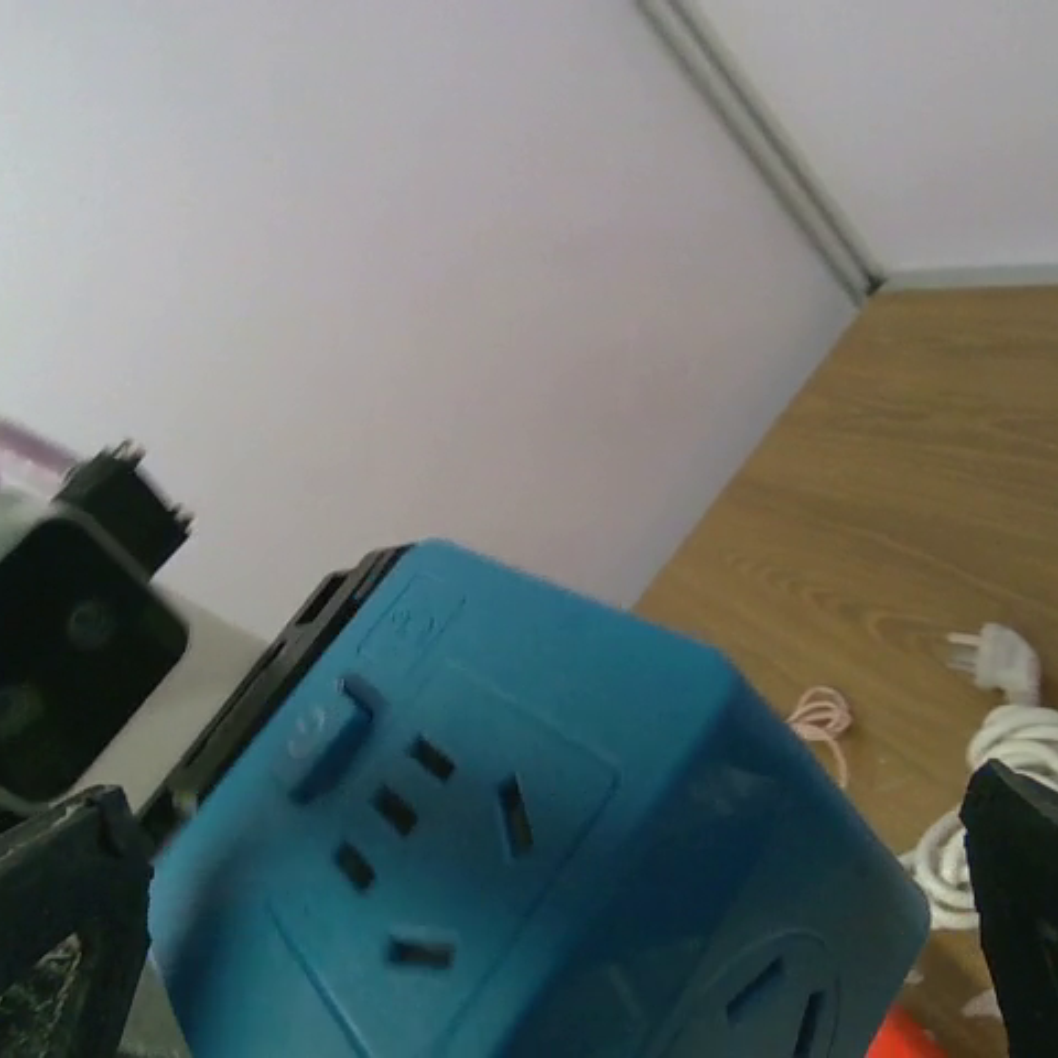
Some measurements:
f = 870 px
Were the plug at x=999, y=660 exchanged with an item placed at the very middle of the picture, in which direction, right or left, would the plug be carried?
a: right
b: left
Answer: b
To crop the blue power strip out of this picture while leaving the plug in, which edge, left or right, should the crop come from?
a: left
b: right
Answer: a
Using a depth slice that isolates whichever of the plug and the blue power strip is nearer, would the slice contain the blue power strip?
a: yes
b: no
Answer: a
If the plug and the blue power strip swapped places, would the plug look smaller to the camera afterward?
a: yes
b: no
Answer: b
